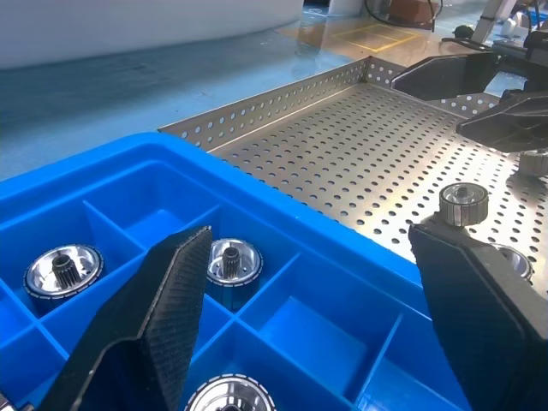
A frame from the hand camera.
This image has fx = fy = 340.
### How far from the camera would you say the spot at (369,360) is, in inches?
Roughly 6.4 in

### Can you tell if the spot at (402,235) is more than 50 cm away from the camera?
No

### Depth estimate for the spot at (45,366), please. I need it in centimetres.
Roughly 13.6 cm

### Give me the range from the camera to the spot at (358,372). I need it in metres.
Roughly 0.160 m

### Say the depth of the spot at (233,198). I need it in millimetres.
Roughly 187 mm

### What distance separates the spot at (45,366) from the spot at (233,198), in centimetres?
Roughly 11.3 cm

